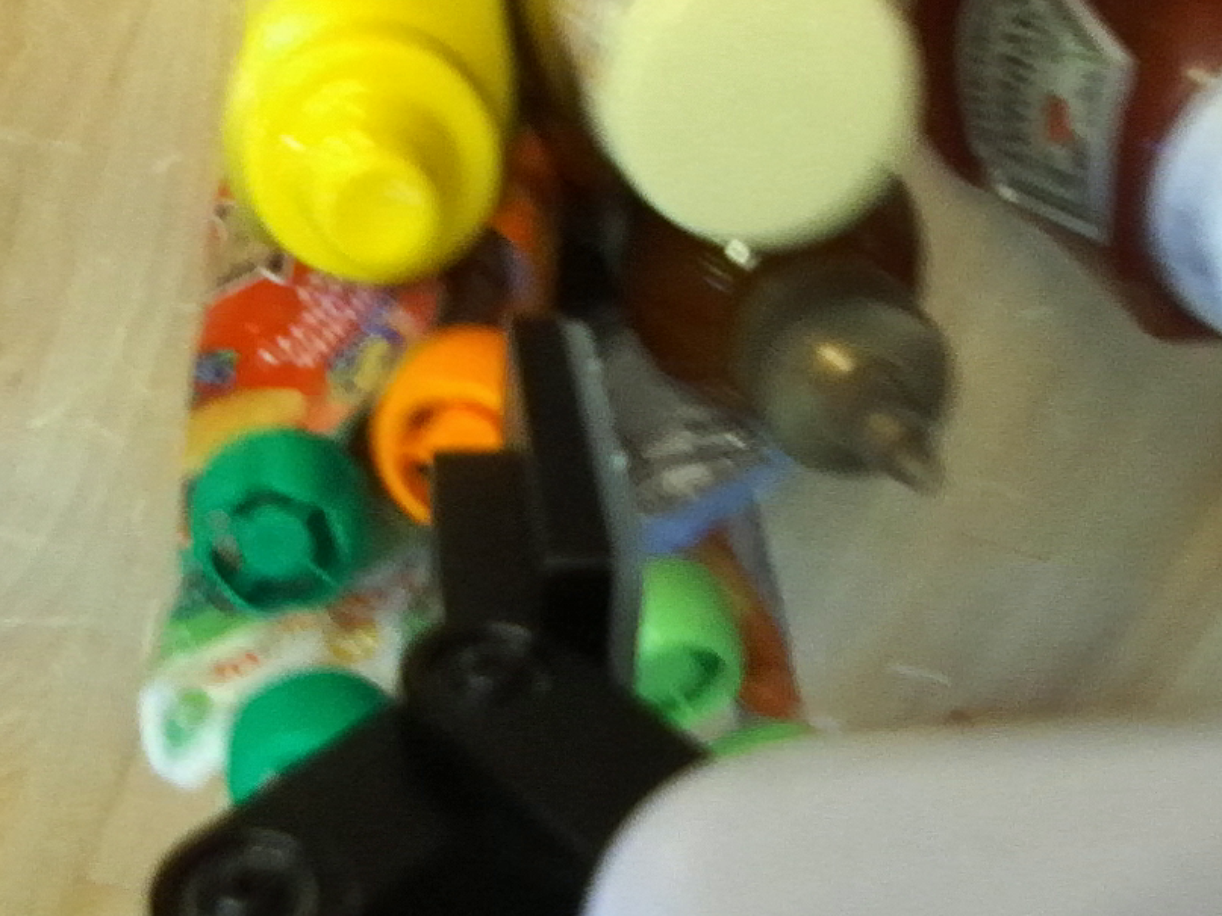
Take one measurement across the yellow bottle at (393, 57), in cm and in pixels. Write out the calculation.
True span ≈ 4.5 cm
Endpoints: (248, 31), (511, 79)
Span in pixels = sqrt((511 - 248)^2 + (79 - 31)^2) = 267 px
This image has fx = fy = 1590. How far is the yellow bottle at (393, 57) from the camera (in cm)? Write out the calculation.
Distance from the camera = focal length * true span / span in pixels = 1590 * 4.5 / 267 = 26.8 cm
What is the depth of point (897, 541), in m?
0.446
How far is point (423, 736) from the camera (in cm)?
11.2
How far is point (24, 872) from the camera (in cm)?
48.4
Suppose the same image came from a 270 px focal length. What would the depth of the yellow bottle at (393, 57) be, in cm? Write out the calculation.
Distance from the camera = focal length * true span / span in pixels = 270 * 4.5 / 267 = 4.6 cm
